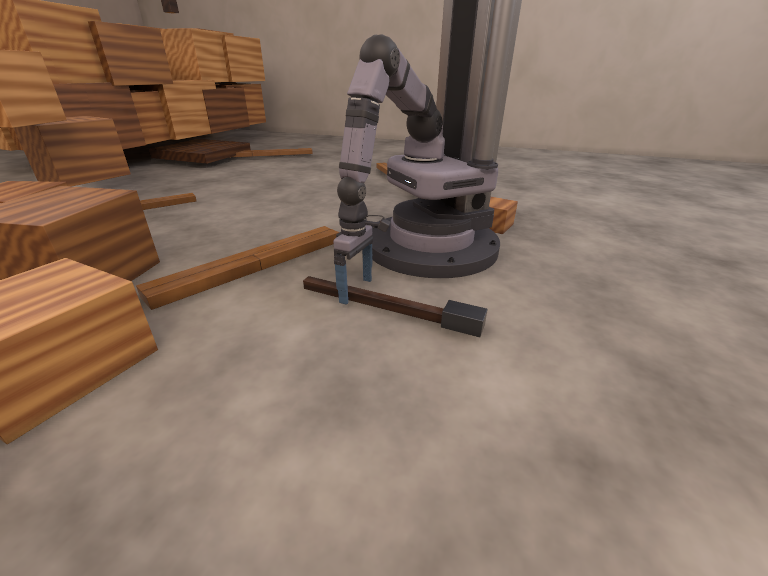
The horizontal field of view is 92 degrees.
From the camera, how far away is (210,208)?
170.3 centimetres

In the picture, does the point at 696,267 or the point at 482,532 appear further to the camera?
the point at 696,267

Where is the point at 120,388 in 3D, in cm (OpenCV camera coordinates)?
(-52.9, 20.2, 74.2)

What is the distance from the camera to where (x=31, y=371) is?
2.081ft

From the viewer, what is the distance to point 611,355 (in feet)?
2.77

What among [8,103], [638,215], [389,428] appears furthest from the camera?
[638,215]

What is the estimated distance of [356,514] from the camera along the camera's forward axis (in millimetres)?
537

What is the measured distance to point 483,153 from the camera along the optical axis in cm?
106.6

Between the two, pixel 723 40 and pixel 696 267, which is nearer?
pixel 696 267

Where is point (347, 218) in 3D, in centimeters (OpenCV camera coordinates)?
(-9.0, -17.2, 91.5)

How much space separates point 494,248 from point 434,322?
1.435 ft

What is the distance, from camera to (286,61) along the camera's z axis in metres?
3.44

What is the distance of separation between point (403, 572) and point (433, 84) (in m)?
3.42

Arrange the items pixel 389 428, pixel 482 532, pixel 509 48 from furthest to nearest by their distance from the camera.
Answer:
pixel 509 48, pixel 389 428, pixel 482 532

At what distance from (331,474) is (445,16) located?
123.6 cm

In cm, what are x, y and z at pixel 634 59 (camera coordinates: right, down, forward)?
(180.2, -164.4, 266.1)

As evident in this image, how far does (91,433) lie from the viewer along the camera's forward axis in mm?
650

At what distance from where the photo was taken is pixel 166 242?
136.6cm

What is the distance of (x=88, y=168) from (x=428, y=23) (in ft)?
8.71

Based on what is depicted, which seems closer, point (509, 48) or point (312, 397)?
point (312, 397)

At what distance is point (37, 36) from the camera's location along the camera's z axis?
5.488 ft

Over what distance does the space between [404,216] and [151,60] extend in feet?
6.64

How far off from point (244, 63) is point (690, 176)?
3.23m
